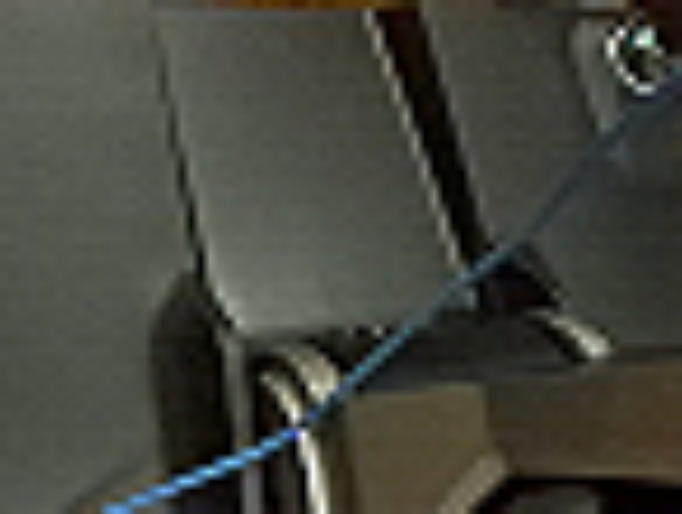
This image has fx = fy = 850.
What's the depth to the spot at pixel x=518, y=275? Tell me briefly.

That's 551 mm.

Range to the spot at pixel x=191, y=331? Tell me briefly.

Roughly 438 mm from the viewpoint.

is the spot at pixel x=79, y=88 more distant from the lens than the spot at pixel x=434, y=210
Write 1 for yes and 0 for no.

0

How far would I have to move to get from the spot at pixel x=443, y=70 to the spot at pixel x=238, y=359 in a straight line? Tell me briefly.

roughly 277 mm

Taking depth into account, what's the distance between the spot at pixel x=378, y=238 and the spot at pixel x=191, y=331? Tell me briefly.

My estimate is 158 mm.

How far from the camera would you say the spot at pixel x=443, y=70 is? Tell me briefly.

Close to 580 mm.

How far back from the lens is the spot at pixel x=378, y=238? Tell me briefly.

I'd say 549 mm.

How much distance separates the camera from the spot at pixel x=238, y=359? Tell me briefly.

Maybe 404 mm.

